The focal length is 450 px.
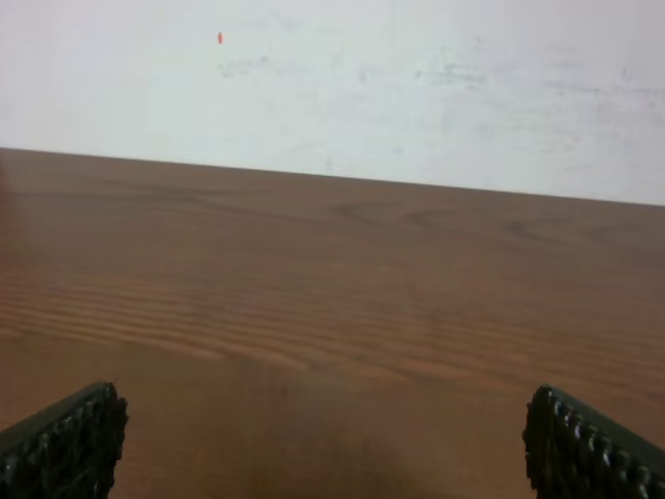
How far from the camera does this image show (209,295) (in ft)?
1.262

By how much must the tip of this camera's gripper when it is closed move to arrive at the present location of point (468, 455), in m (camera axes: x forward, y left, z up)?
(0.176, -0.084, -0.091)

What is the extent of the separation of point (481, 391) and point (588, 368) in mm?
94

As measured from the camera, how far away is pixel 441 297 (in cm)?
40.3

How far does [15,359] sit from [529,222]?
523mm

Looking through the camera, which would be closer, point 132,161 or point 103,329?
point 103,329

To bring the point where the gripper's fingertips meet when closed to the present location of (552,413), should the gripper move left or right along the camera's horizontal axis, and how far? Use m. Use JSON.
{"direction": "right", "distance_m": 0.044}

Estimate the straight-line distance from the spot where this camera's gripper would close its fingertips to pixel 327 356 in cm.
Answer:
24.2

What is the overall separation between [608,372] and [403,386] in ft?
0.524

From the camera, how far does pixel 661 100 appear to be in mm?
533

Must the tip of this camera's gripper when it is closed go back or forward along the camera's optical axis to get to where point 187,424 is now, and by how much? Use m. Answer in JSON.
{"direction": "forward", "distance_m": 0.183}

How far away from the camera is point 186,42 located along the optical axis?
0.540 m

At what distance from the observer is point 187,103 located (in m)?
0.580

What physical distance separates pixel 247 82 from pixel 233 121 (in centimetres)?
5.4

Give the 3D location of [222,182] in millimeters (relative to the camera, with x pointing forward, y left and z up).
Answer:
(581, 142, 87)

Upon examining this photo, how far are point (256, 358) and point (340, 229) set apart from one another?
207 millimetres

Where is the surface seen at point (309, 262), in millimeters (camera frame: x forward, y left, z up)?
(437, 22, -13)

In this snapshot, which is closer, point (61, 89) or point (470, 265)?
point (470, 265)

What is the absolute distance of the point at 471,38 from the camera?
51.4 centimetres

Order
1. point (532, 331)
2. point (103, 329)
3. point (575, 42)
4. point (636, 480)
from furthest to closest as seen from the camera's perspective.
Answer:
point (575, 42)
point (532, 331)
point (103, 329)
point (636, 480)

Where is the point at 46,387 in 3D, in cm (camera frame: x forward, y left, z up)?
(29.4, 19.0, -9.1)

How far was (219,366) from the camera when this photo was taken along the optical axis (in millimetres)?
319

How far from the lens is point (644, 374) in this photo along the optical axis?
0.337 meters

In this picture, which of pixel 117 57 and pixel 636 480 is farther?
pixel 117 57

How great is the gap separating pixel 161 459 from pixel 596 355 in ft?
1.059

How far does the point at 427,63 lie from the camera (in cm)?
53.2

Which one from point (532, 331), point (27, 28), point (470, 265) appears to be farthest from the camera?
point (27, 28)
